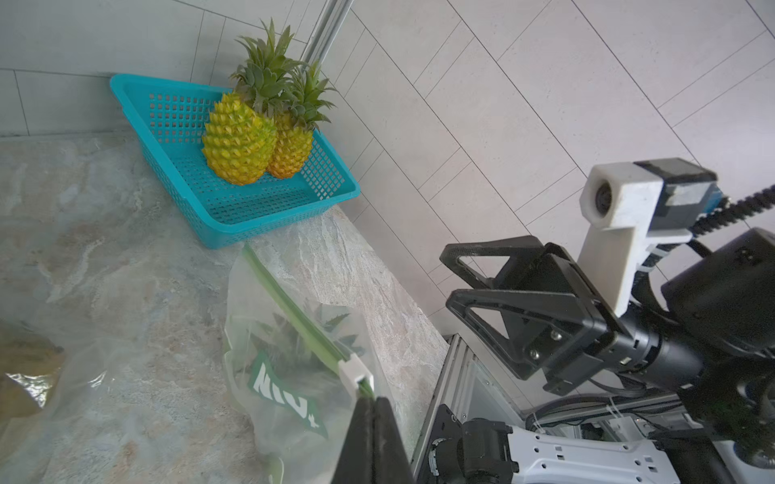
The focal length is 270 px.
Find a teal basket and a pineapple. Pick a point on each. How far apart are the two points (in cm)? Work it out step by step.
Teal basket: pixel (230, 212), depth ~ 47.5 cm
Pineapple: pixel (297, 122), depth ~ 50.0 cm
Difference across the image ~ 19.5 cm
Depth difference = 50.0 - 47.5 = 2.5 cm
Straight-line distance = sqrt(difference across the image**2 + depth difference**2) = sqrt(19.5**2 + 2.5**2) = 19.7 cm
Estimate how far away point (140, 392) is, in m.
0.298
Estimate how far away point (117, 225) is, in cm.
36.2
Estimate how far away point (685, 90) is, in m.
0.418
